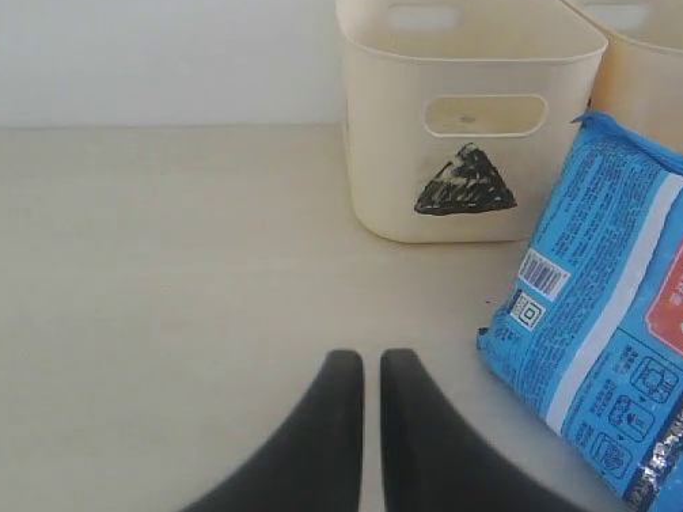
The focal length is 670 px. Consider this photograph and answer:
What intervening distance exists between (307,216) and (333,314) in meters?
0.12

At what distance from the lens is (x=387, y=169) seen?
0.46 m

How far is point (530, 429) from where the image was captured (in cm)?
35.1

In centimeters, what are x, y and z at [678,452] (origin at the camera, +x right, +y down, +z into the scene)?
(13.6, 8.0, 26.8)

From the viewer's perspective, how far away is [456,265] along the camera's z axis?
1.567 feet

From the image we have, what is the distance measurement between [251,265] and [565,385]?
24.1cm

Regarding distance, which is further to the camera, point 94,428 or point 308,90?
point 308,90

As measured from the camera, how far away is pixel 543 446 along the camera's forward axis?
343mm

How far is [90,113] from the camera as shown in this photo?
66.7 cm

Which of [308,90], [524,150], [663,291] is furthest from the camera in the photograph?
[308,90]

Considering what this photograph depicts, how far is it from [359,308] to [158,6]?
36.1 centimetres

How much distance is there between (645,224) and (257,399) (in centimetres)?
21.8

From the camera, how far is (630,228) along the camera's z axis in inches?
11.49

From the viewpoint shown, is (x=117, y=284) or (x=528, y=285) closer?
(x=528, y=285)

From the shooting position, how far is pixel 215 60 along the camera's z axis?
25.44 inches

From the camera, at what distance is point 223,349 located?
1.326 feet

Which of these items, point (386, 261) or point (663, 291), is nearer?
point (663, 291)

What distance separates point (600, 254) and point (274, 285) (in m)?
0.23

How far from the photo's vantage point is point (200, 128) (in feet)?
2.21

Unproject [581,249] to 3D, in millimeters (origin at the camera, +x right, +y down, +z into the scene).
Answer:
(115, -3, 315)

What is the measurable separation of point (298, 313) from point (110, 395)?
120mm

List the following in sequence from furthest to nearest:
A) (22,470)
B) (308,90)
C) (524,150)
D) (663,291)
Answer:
(308,90), (524,150), (22,470), (663,291)

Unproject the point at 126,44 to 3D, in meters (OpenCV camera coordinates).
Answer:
(-0.198, -0.197, 0.631)
